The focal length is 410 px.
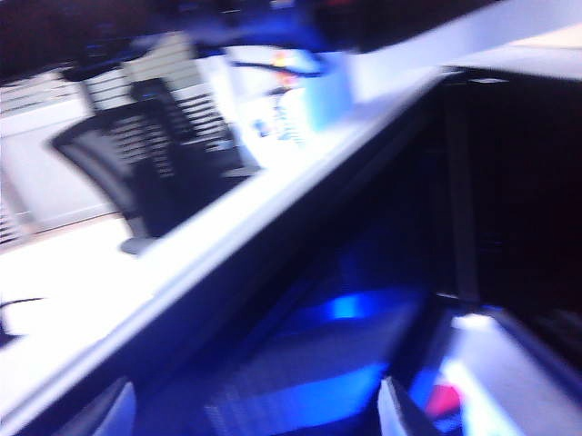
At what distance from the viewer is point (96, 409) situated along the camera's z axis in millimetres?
81

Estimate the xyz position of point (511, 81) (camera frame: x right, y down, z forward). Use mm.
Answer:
(133, -84, 257)

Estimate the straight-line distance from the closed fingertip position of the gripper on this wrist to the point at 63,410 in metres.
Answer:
0.072

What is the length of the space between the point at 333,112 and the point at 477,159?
17.2cm

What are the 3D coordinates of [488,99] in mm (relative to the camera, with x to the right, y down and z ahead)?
(129, -79, 279)

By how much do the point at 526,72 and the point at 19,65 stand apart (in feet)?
1.039

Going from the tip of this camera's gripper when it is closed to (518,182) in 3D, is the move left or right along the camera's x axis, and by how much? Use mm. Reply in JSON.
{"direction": "right", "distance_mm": 165}

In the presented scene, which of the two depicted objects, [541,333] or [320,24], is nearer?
[320,24]

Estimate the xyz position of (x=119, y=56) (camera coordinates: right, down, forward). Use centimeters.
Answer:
(-10.8, -9.8, 25.5)

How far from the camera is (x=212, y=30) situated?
23.9cm

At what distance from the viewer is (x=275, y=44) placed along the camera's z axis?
23.1cm

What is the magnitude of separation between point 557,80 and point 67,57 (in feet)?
0.952

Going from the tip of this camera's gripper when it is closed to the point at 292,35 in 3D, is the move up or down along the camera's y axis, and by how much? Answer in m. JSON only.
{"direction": "up", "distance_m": 0.130}

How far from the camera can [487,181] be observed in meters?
0.312

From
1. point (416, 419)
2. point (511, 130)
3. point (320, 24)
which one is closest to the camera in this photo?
point (416, 419)

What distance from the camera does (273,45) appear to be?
23.3 centimetres

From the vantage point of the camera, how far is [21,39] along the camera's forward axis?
0.260 metres

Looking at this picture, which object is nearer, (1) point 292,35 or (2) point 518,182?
(1) point 292,35

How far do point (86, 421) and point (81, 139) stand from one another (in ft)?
4.331

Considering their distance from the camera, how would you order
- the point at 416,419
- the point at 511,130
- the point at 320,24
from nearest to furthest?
the point at 416,419 → the point at 320,24 → the point at 511,130

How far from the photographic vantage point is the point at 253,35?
230 millimetres

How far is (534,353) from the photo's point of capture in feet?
1.161

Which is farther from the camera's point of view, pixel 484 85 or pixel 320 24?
pixel 484 85

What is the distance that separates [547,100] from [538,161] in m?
0.045

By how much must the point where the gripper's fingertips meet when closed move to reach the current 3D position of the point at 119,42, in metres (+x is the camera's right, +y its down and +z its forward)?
(-0.096, -0.141, 0.151)

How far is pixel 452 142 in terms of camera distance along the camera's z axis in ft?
1.057

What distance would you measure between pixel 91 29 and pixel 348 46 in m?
0.159
